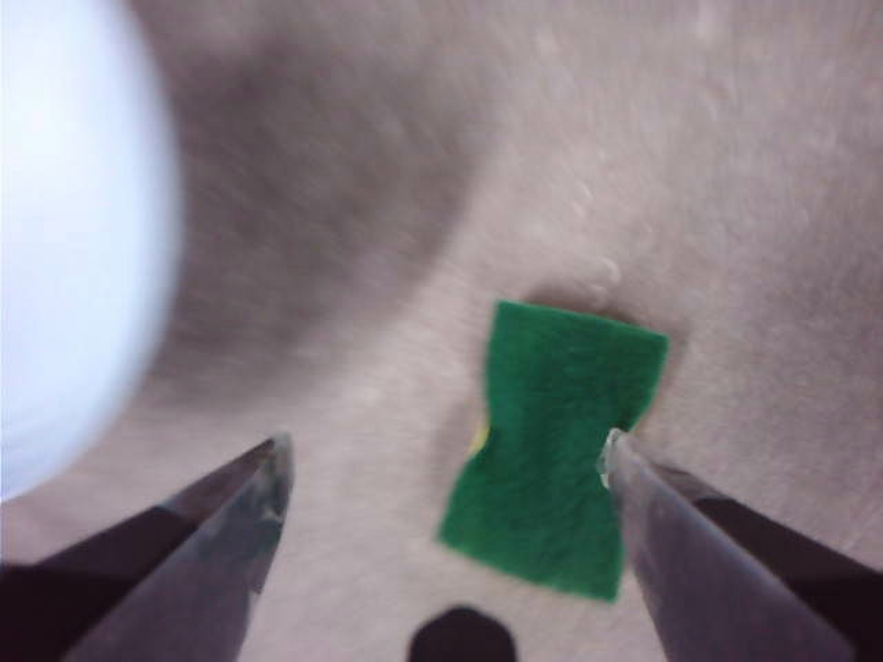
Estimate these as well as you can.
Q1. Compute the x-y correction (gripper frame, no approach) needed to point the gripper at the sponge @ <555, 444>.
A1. right by 3.9 cm, then down by 5.2 cm

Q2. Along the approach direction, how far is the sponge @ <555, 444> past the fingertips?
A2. 8.6 cm

